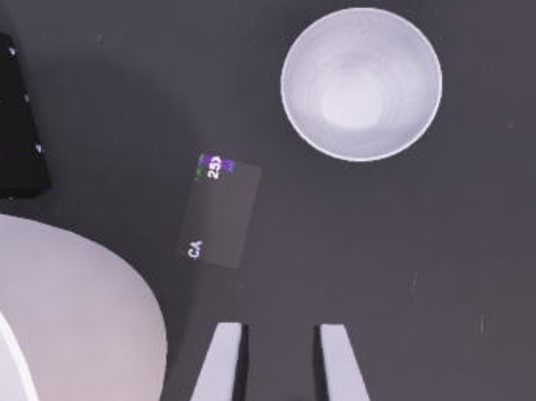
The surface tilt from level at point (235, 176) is 0 degrees.
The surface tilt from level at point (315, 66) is 52 degrees.
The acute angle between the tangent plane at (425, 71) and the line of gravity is 23 degrees.
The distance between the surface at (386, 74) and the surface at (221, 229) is 7in.
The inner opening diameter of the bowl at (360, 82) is 4in.
